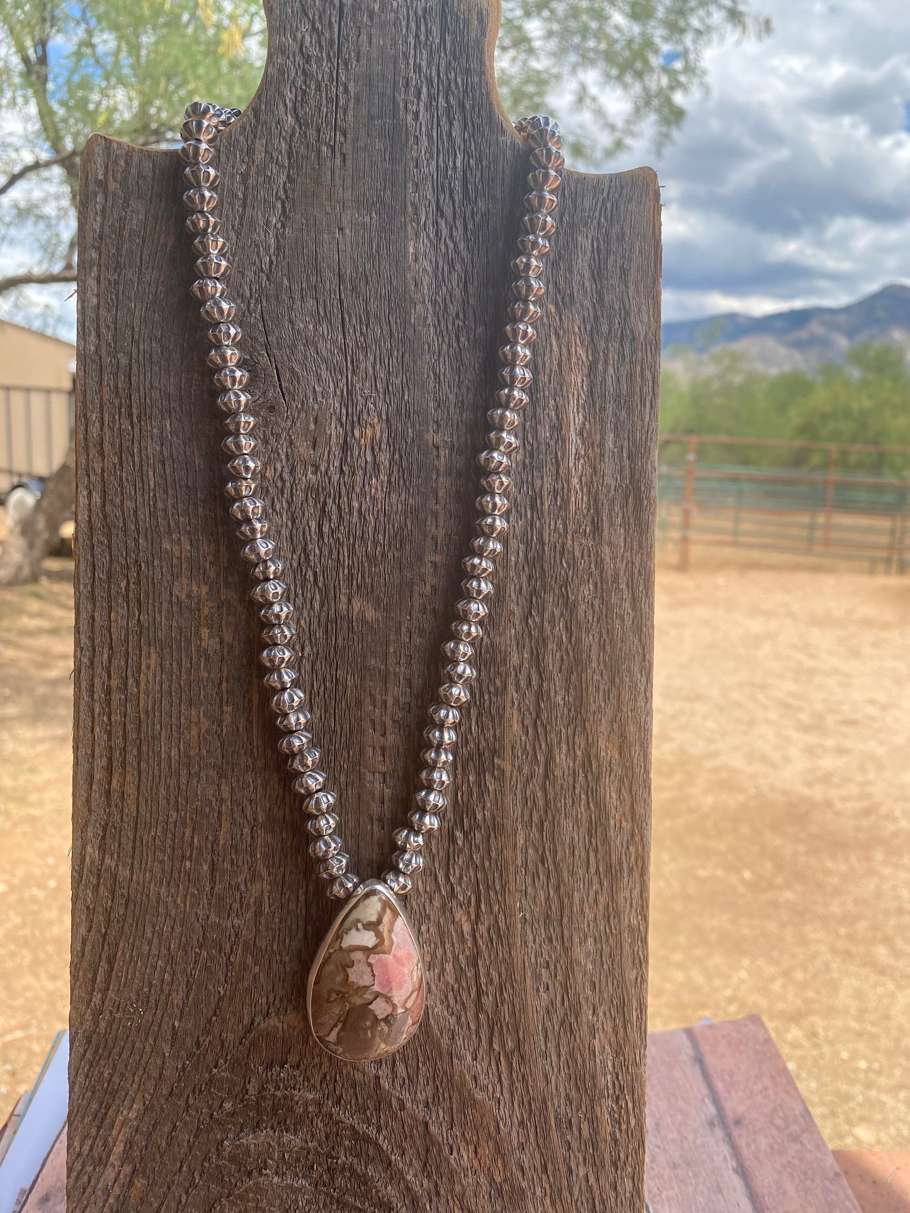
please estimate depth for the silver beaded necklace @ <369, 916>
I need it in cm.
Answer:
28.3 centimeters
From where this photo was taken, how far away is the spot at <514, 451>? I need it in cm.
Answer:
29.3 centimeters
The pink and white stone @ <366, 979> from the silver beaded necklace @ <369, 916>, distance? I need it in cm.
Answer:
1.4 centimeters
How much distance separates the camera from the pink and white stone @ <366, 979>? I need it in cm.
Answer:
27.8 centimeters
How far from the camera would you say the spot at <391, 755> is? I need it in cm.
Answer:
29.6 centimeters
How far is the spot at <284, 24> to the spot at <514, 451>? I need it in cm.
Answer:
11.4 centimeters
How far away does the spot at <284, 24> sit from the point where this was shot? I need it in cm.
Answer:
28.2 centimeters
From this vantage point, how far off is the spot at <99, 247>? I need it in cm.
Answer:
28.2 centimeters
